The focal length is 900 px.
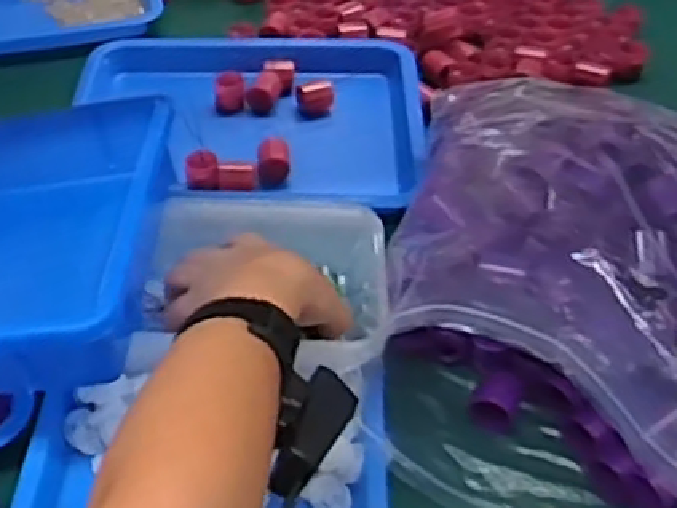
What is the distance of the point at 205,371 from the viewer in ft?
1.27

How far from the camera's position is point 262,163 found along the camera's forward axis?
0.81 meters

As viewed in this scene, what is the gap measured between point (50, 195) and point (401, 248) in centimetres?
26.8

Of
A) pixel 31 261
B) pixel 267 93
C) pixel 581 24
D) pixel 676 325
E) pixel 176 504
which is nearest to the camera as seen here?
pixel 176 504

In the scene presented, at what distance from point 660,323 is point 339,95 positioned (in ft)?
1.51

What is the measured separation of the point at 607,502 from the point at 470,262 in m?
0.17

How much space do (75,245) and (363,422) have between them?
241mm

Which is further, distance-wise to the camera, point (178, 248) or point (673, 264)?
point (178, 248)

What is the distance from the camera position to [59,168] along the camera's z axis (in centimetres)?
67.1

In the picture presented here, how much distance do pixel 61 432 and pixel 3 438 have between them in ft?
0.12

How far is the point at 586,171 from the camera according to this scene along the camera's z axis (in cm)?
62.2

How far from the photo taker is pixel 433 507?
574 mm

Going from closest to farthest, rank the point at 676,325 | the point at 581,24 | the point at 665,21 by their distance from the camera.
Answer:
the point at 676,325, the point at 581,24, the point at 665,21

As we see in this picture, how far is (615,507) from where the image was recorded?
1.930ft

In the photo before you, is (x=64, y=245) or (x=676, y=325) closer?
(x=676, y=325)

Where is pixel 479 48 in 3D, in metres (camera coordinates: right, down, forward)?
(0.146, -0.217, 0.969)

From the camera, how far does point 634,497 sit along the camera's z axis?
57.4 cm

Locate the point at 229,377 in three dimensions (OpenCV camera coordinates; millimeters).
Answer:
(-49, 55, 396)

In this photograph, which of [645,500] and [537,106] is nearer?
[645,500]

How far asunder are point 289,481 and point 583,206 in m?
0.29

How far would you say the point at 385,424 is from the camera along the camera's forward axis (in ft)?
1.97

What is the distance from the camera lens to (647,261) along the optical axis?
0.61 meters

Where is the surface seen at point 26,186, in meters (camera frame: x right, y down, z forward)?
(-0.242, -0.052, 0.671)
